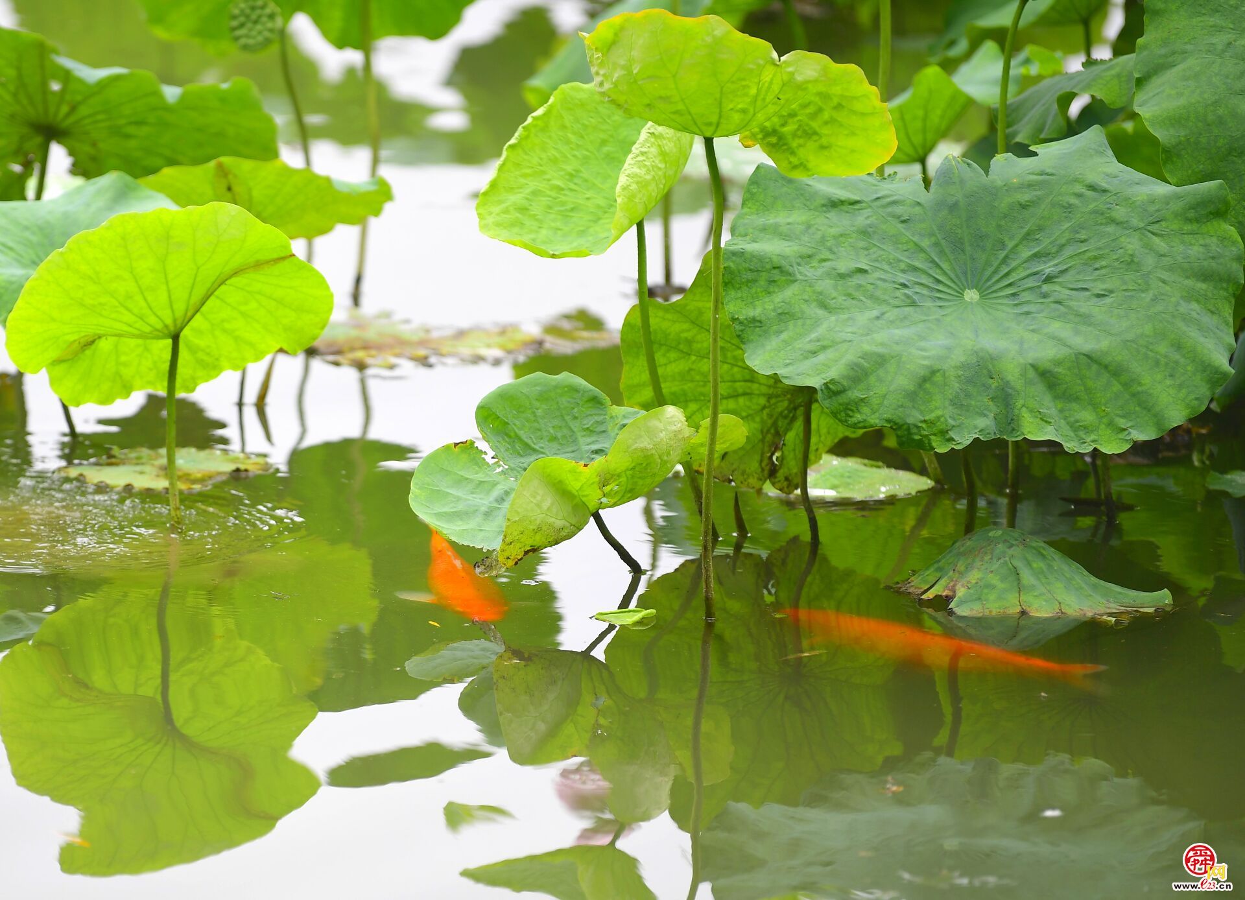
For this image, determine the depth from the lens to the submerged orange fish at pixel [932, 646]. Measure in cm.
169.0cm
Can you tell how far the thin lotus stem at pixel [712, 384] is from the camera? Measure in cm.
167.1cm
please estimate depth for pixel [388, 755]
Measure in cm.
150.7cm
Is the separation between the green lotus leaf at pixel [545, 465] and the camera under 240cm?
yes
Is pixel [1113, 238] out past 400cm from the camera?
no
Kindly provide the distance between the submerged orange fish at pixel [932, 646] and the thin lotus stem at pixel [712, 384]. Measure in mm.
317mm
